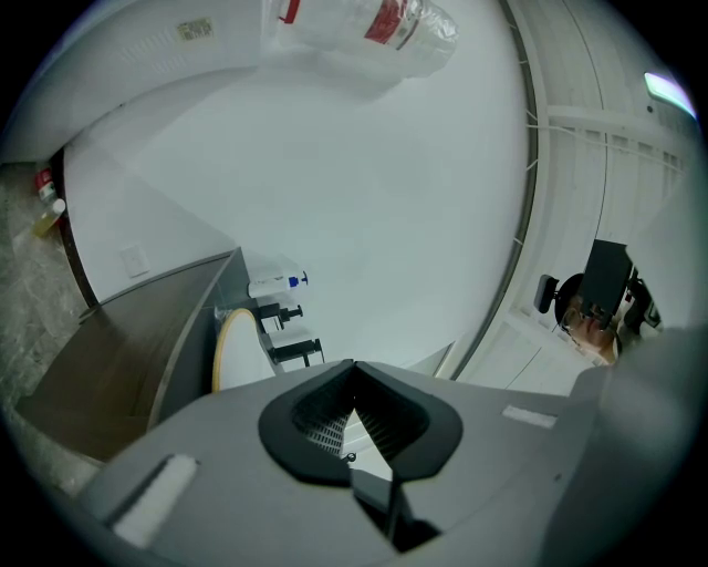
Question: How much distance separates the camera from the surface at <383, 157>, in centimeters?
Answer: 45.9 centimeters

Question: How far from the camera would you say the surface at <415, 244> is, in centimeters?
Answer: 66.6 centimeters

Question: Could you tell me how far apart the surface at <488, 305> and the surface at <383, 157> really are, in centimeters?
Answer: 174.4 centimeters

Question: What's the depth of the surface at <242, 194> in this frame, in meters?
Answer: 0.356 meters

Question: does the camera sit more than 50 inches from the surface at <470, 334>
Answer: yes

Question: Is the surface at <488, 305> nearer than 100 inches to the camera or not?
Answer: yes

